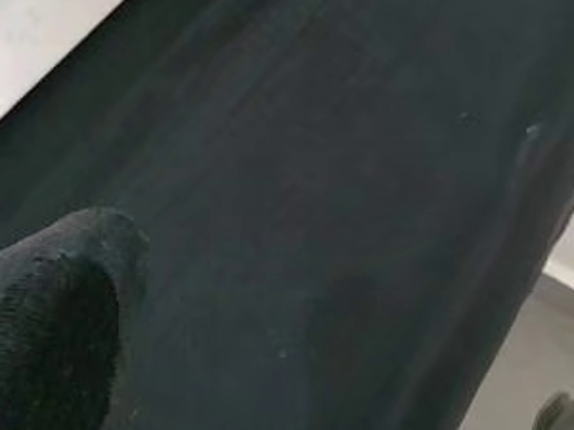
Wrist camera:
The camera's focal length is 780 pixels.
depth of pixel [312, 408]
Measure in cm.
Pixel [312, 408] sits about 18.1 centimeters away.
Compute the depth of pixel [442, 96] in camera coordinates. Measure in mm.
That's 217 millimeters.
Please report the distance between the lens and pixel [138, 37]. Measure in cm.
Depth: 22.4 centimeters.
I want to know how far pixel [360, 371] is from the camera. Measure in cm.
About 18.4 centimeters from the camera.
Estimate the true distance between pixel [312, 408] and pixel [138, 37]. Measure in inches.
Just about 4.5 inches.
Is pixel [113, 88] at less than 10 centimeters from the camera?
no
